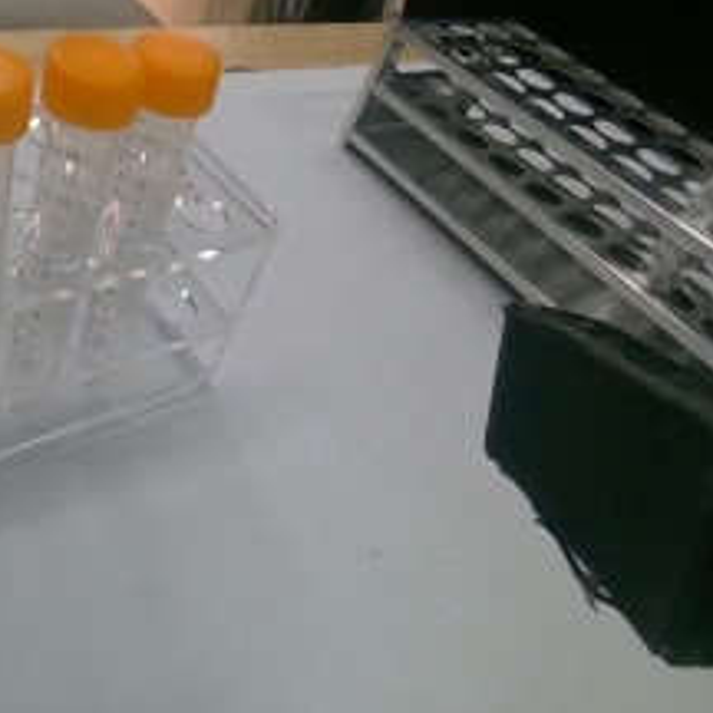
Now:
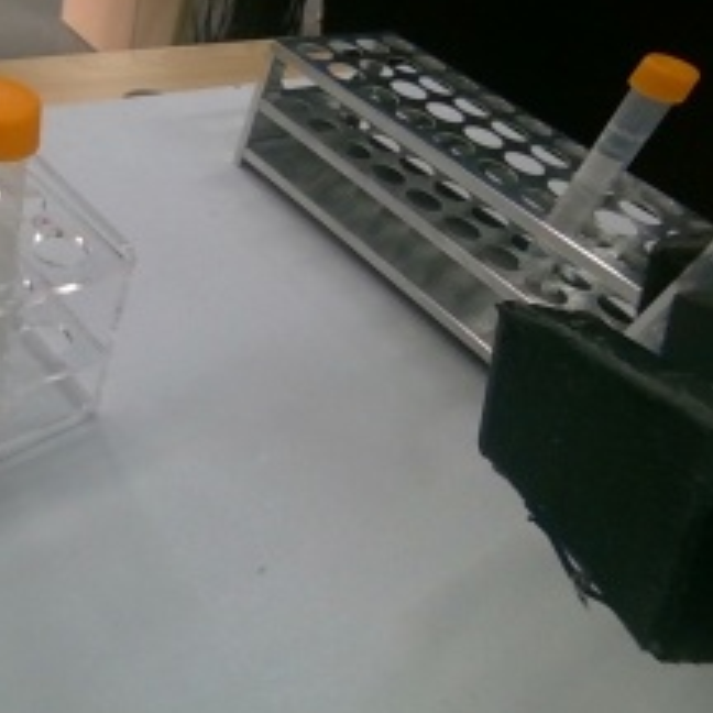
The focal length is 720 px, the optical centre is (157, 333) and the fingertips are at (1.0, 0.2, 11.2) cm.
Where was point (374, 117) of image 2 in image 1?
[499, 104]
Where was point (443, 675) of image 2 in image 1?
[558, 672]
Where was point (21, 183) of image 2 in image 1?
[185, 143]
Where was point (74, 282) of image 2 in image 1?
[214, 248]
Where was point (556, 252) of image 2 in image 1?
[689, 253]
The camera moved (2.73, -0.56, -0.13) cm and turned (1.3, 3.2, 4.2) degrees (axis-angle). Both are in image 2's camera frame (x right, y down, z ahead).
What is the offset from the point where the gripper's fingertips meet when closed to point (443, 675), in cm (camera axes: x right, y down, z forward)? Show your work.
In image 1: (558, 672)
Lens distortion: small
Corrected for the turn = (558, 672) rotated by (-1.3, -3.2, -4.2) degrees = (534, 653)
Shift in x = 534 − 443 = 91 px
Pixels from centre = 534 − 157 = 377 px
Depth = (focal length × move right − pixels from centre × move ahead) / shift = (720 × 2.73 − 377 × (-0.13)) / 91 = (1965.6 − (-49.01)) / 91 = 2014.61 / 91 = 22.1 cm
Right of the camera = (x − centre x) × depth / focal length = (443 − 157) × 22.1 / 720 = 8.8 cm
Down from the camera = (y − centre y) × depth / focal length = (675 − 333) × 22.1 / 720 = 10.5 cm
From the fingertips = (right, down, depth) − fingertips = (8.8, 10.5, 22.1) − (1.0, 0.2, 11.2) = (7.8, 10.3, 10.9) cm
Would closing now pinch that exact spot? no
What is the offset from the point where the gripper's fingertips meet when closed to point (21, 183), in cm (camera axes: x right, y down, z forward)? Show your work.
In image 1: (185, 143)
Lens distortion: small
Corrected for the turn = (185, 143) rotated by (-1.3, -3.2, -4.2) degrees = (131, 160)
Shift in x = 131 − 21 = 110 px
Pixels from centre = 131 − 157 = -26 px
Depth = (focal length × move right − pixels from centre × move ahead) / shift = (720 × 2.73 − (-26) × (-0.13)) / 110 = (1965.6 − 3.38) / 110 = 1962.22 / 110 = 17.8 cm
Right of the camera = (x − centre x) × depth / focal length = (21 − 157) × 17.8 / 720 = -3.4 cm
Down from the camera = (y − centre y) × depth / focal length = (183 − 333) × 17.8 / 720 = -3.7 cm
From the fingertips = (right, down, depth) − fingertips = (-3.4, -3.7, 17.8) − (1.0, 0.2, 11.2) = (-4.4, -3.9, 6.6) cm
Would closing now pinch that exact spot? no
